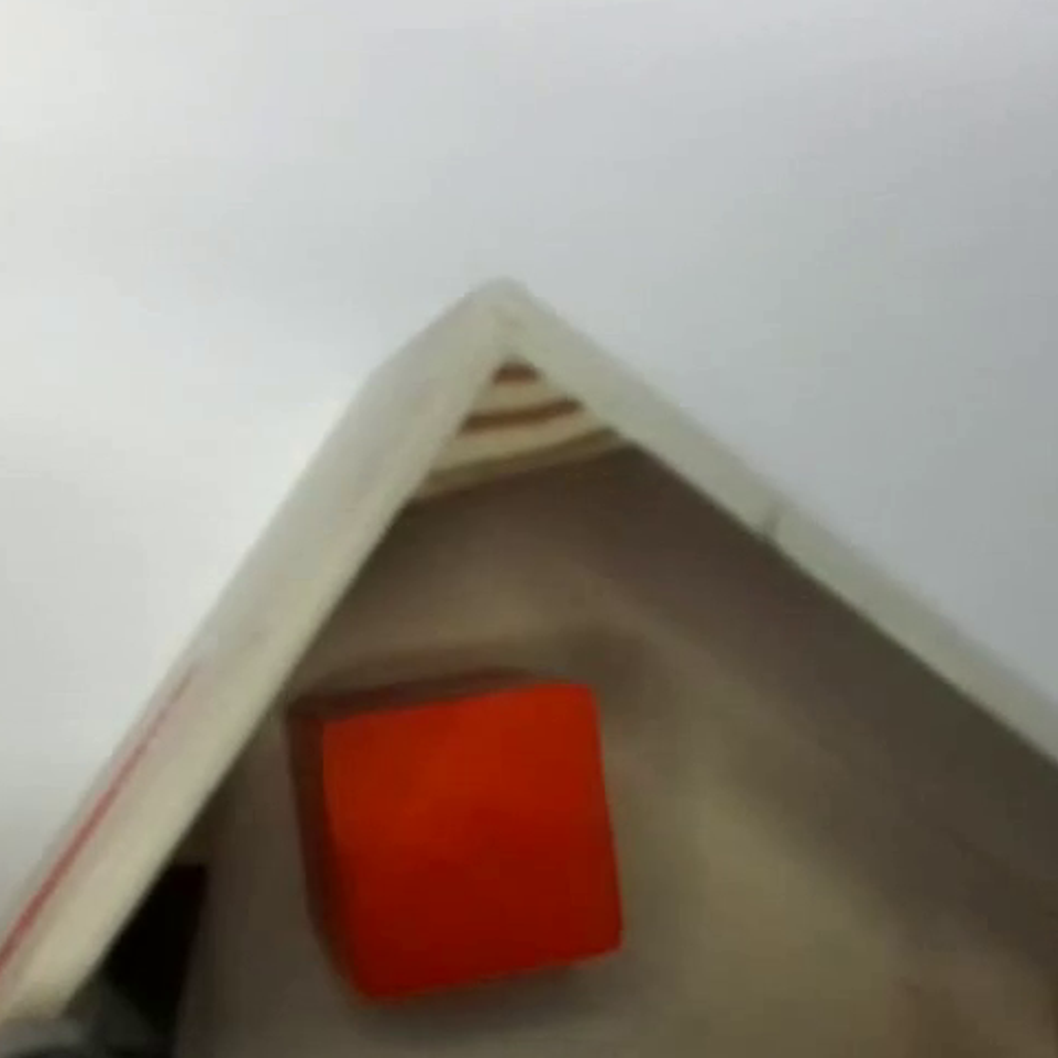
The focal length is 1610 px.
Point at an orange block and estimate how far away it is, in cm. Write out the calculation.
Position in the image: (456, 777)
Endpoints: (440, 691), (475, 981)
Span in pixels = √((475 − 440)² + (981 − 691)²) = 292 px
Real span ≈ 3.3 cm
Distance = focal length × real span / span in pixels = 1610 × 3.3 / 292 = 18.2 cm
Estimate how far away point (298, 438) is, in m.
0.19
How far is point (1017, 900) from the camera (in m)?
0.21
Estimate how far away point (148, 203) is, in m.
0.19
